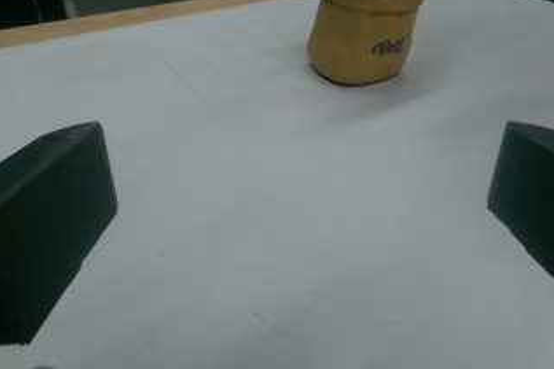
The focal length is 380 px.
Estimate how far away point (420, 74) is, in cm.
33.2
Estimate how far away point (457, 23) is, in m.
0.441
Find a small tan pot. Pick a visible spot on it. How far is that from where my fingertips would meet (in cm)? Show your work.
Where the fingertips would meet: pixel (300, 143), depth ~ 10.8 cm
Small tan pot: pixel (364, 23), depth ~ 27.3 cm
Forward = object depth - fingertip depth = 27.3 - 10.8 = 16.5 cm
Right of the fingertips ~ 5.3 cm
Down from the fingertips ~ -9.3 cm
Straight-line distance = sqrt(forward**2 + right**2 + down**2) = sqrt(16.5**2 + 5.3**2 + (-9.3)**2) = 19.7 cm
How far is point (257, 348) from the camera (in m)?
0.144
